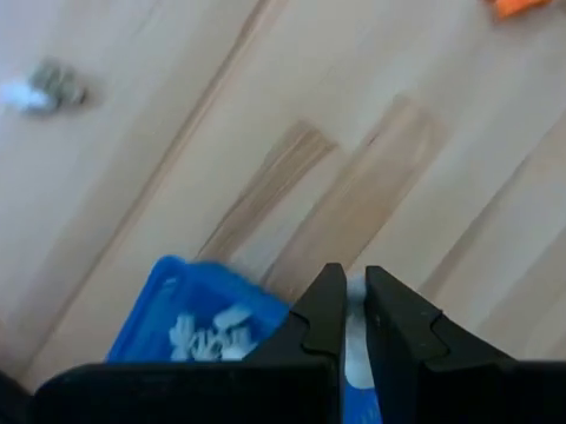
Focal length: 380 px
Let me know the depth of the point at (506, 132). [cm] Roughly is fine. approx. 22 cm
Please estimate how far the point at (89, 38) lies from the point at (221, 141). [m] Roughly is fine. approx. 0.11 m
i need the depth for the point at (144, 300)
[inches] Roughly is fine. approx. 8 in
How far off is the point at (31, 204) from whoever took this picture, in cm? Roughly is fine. approx. 28 cm
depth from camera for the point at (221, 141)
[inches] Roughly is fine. approx. 10 in
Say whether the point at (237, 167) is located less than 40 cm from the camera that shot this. yes
